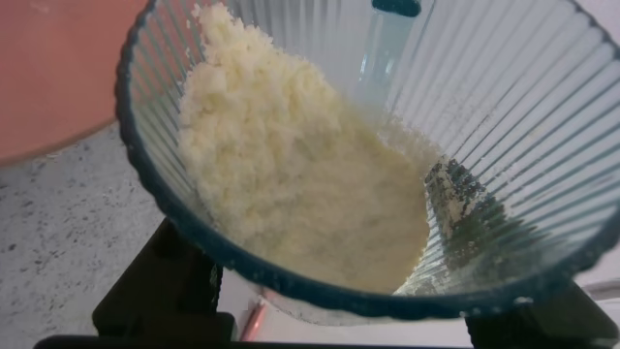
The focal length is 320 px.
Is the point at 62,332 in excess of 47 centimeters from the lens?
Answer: no
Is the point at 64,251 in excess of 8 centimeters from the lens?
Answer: yes
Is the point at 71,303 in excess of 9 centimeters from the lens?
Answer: yes
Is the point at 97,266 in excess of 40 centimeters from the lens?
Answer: no
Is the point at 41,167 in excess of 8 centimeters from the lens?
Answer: yes
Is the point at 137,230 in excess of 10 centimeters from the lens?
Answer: yes
